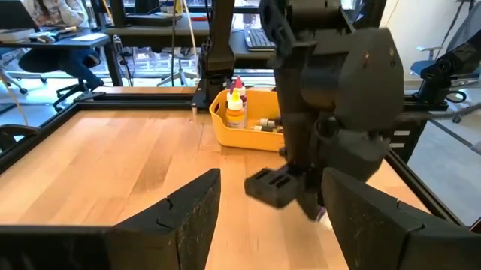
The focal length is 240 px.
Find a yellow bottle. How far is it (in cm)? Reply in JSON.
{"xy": [234, 111], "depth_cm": 47.5}
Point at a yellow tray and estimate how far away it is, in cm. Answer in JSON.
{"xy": [249, 139], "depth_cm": 46.8}
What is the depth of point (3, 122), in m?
2.231
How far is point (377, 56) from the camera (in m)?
0.188
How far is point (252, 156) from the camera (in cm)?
48.3
